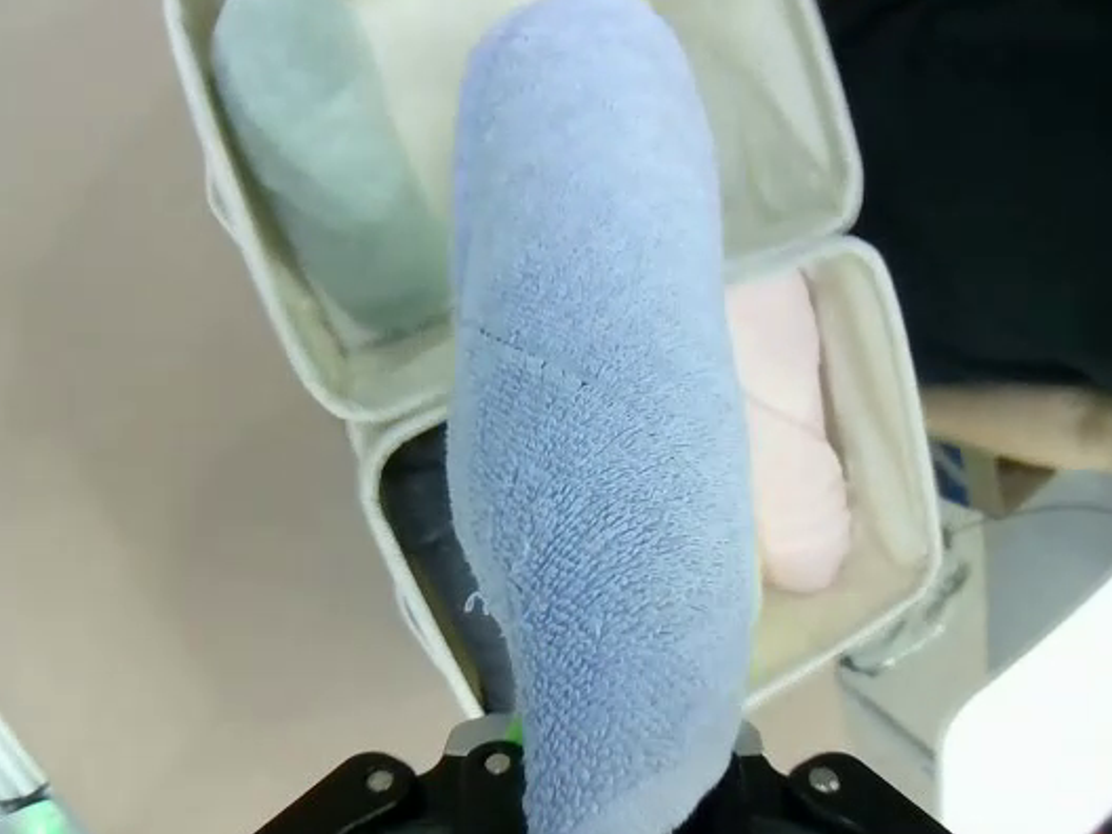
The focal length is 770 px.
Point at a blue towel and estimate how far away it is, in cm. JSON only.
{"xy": [597, 415], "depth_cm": 12.0}
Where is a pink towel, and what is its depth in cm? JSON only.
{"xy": [803, 514], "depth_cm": 46.0}
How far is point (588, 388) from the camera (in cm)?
12.2
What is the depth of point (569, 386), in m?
0.12
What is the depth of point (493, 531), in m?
0.12
